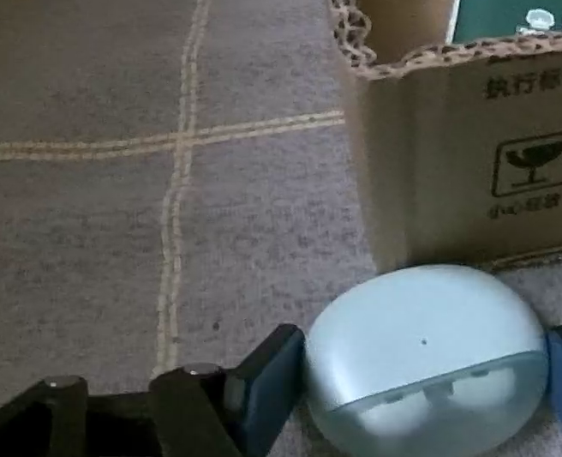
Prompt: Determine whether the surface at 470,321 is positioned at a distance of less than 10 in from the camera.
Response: yes

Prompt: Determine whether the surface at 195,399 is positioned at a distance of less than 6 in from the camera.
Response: yes

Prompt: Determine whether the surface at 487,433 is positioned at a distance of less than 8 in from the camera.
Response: yes

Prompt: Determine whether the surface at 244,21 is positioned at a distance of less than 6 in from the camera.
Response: no

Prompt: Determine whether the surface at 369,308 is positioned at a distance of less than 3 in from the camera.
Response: no

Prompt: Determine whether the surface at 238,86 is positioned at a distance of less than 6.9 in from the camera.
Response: no

